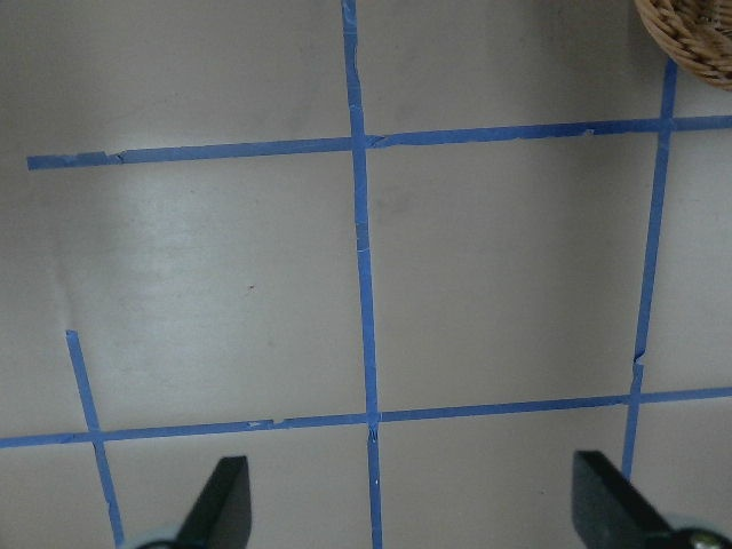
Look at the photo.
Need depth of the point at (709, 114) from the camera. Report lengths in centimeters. 40.5 centimeters.
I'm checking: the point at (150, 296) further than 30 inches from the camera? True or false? False.
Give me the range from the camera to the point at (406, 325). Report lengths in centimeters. 44.8 centimeters.
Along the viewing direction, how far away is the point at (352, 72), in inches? 15.2 inches.
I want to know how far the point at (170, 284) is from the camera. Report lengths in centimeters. 43.0 centimeters.
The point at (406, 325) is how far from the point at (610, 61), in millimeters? 254 millimeters.
